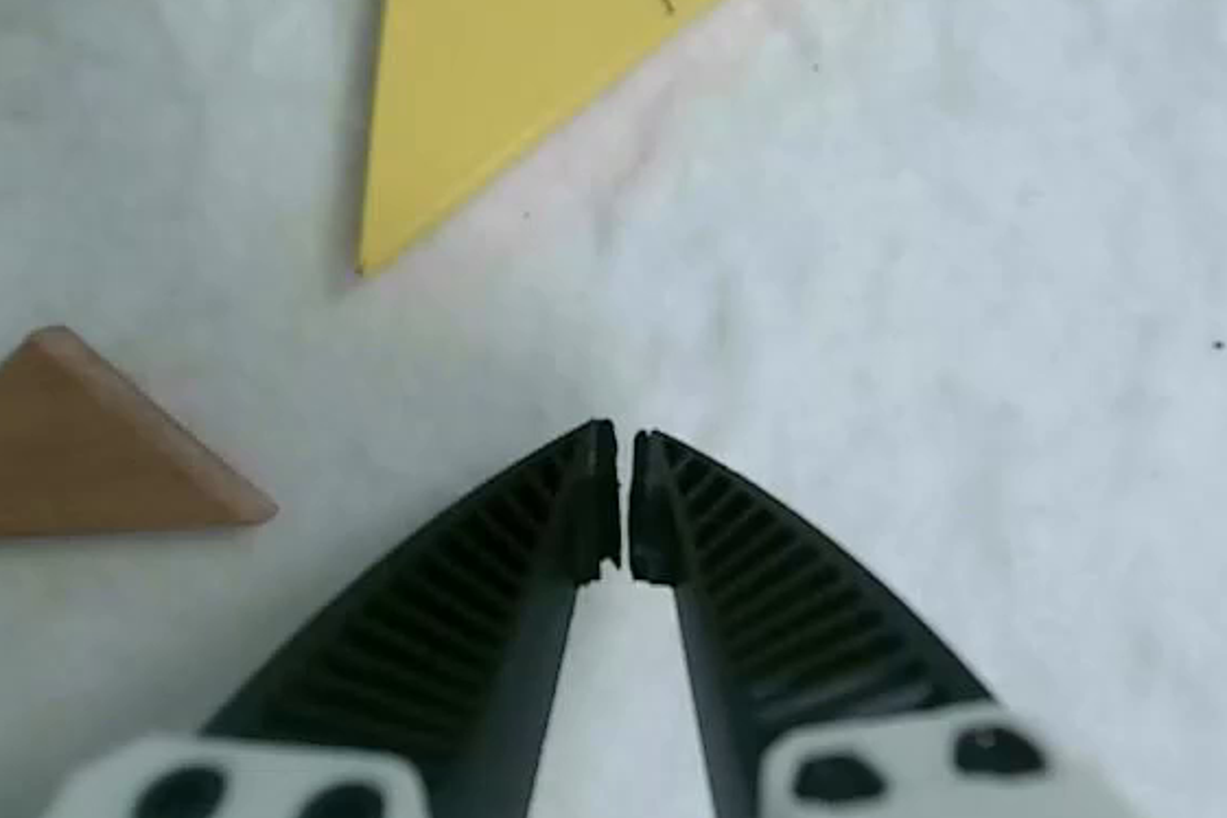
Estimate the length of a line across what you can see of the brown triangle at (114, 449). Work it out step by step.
Actual size ≈ 1.9 cm
Edges: (111, 366), (118, 532)
Apparent size = sqrt((118 - 111)^2 + (532 - 366)^2) = 166 px
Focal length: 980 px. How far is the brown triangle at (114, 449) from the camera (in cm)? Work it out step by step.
Depth = focal length * actual size / apparent size = 980 * 1.9 / 166 = 11.2 cm
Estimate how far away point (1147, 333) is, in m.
0.142
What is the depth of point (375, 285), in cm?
12.8
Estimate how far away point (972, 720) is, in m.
0.078
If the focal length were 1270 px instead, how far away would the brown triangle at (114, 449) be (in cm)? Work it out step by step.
Depth = focal length * actual size / apparent size = 1270 * 1.9 / 166 = 14.5 cm
